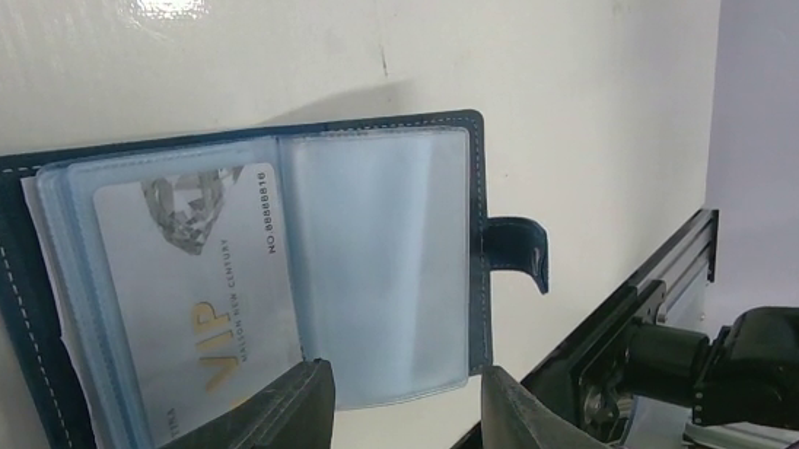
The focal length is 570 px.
Quick check: is the pale VIP card left or right of the hand in the frame? Return JSON.
Answer: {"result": "left"}
In the wrist camera image, does the card holder at pixel (388, 236) need to be moved right or left to be at the pale VIP card? Return JSON.
Answer: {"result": "left"}
